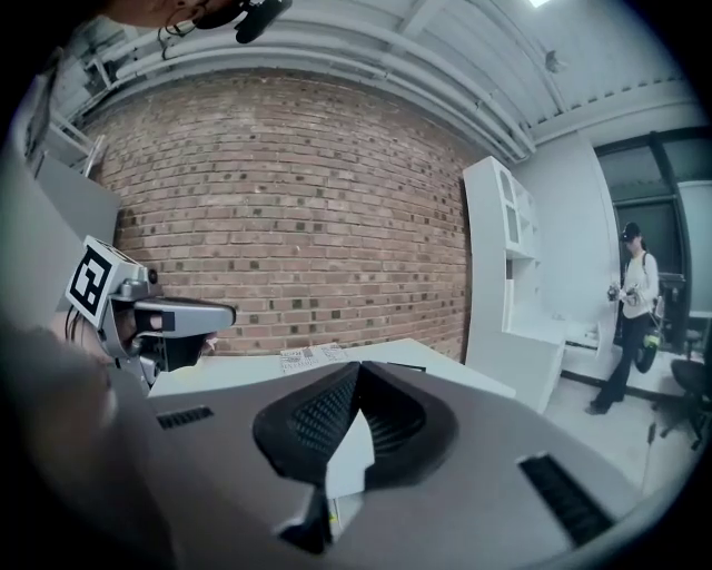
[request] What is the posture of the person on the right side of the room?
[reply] The person is upright, on their feet.
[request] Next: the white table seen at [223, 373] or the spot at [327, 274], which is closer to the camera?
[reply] the white table seen at [223, 373]
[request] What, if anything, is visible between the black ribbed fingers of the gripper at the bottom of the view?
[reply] A white surface, with no clear object held
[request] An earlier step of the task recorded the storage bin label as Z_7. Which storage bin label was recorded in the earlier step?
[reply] Z_7
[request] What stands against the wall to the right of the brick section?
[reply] A white cabinet with shelves
